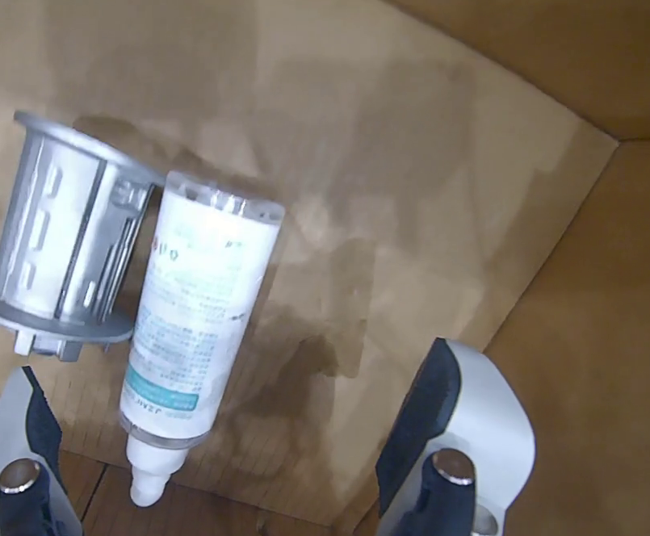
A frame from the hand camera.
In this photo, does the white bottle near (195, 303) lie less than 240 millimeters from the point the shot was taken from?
Yep.
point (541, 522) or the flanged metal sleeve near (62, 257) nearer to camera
The flanged metal sleeve near (62, 257).
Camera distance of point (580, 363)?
14.4 centimeters.
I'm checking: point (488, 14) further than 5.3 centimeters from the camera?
Yep.
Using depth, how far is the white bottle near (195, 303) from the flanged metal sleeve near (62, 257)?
4.0 centimeters.
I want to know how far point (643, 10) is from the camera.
9.4 centimeters.
